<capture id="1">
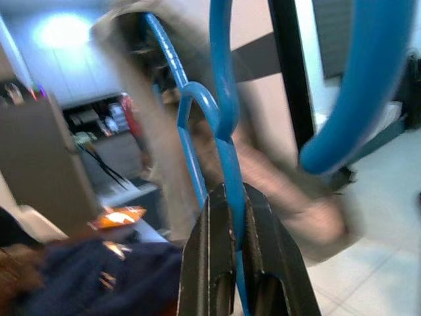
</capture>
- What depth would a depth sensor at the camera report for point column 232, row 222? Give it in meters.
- 0.080 meters
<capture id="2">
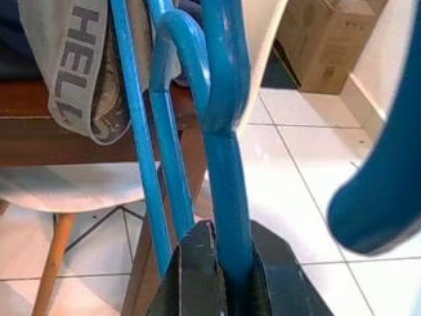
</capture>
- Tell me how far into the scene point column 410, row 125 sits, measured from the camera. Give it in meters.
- 0.051 meters
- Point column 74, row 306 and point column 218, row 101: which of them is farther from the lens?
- Point column 74, row 306
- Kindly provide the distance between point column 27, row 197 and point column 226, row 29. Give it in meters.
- 0.704 meters
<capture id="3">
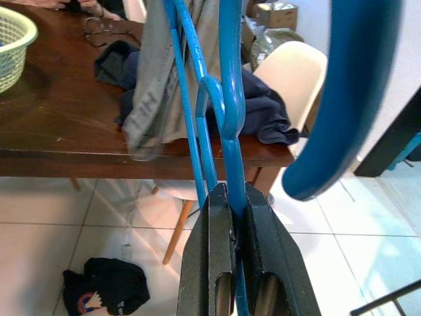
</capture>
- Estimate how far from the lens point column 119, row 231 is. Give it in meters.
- 1.004 meters
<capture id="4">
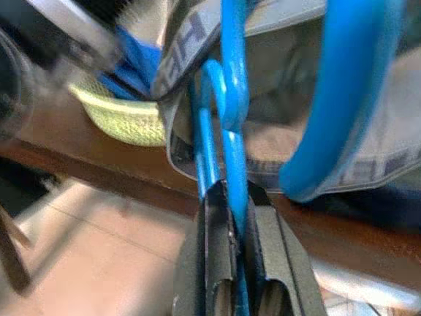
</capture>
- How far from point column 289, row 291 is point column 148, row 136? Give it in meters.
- 0.438 meters
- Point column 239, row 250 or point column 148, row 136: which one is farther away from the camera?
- Point column 148, row 136
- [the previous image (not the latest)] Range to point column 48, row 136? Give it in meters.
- 0.398 meters
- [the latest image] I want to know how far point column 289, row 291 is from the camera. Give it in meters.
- 0.066 meters
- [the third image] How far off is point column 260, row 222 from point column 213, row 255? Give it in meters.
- 0.018 meters
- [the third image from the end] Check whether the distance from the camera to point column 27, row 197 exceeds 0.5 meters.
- Yep
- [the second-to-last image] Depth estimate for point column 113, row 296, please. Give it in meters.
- 0.816 meters
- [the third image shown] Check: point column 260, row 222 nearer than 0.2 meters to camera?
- Yep
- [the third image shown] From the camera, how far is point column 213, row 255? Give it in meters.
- 0.069 meters
